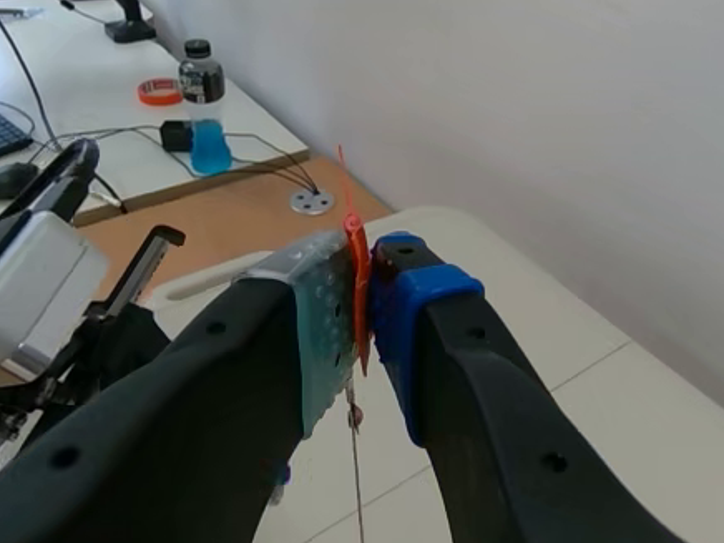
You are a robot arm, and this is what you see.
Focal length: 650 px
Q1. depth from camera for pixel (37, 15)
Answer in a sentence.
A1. I'd say 65.4 inches.

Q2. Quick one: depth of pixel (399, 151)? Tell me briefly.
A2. About 40.0 inches.

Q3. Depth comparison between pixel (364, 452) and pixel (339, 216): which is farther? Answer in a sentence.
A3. Pixel (339, 216) is the more distant one.

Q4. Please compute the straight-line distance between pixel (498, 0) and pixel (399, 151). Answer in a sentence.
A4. They're about 12.9 inches apart.

